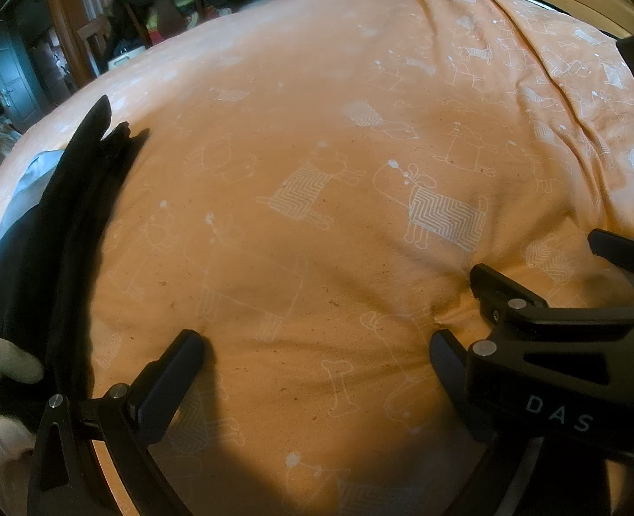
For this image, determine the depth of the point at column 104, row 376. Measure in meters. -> 0.113
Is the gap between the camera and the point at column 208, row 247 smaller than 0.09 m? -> no
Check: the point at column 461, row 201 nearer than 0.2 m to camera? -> yes
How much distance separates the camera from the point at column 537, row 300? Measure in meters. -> 0.077
